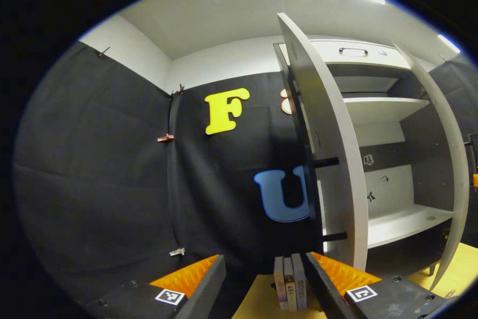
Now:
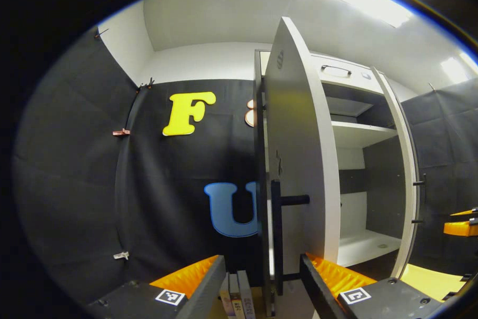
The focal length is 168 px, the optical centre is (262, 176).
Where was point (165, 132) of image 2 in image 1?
[208, 131]
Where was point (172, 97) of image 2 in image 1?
[207, 99]
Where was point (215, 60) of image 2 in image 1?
[237, 58]
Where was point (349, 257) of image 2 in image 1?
[400, 230]
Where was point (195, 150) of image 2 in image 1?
[240, 143]
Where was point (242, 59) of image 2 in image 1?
[263, 53]
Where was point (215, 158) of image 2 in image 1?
[260, 149]
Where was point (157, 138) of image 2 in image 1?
[201, 138]
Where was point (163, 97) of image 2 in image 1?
[198, 100]
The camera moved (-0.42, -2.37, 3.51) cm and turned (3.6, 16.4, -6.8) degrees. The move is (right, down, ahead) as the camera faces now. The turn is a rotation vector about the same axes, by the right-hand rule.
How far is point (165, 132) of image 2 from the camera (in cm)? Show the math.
Match in image 1: (208, 131)
Lens distortion: too large to triangulate
Depth ≈ 70.6 cm
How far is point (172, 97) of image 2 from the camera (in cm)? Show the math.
Match in image 1: (207, 99)
Lens distortion: too large to triangulate
Depth ≈ 72.7 cm
